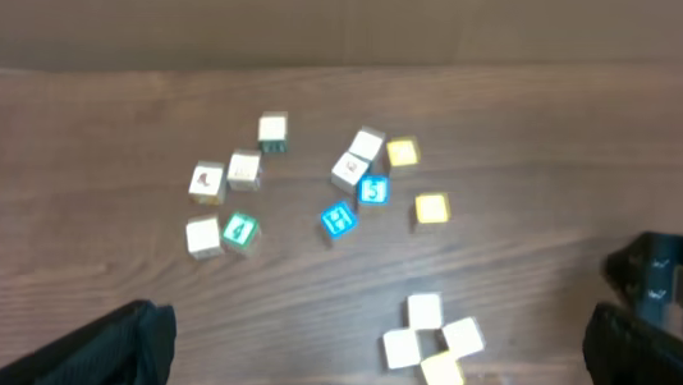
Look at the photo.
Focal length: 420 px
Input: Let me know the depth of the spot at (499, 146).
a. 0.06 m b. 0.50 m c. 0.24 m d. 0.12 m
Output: b
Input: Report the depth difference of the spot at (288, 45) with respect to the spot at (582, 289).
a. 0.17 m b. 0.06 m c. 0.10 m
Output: c
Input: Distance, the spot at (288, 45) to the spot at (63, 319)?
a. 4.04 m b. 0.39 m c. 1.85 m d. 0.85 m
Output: b
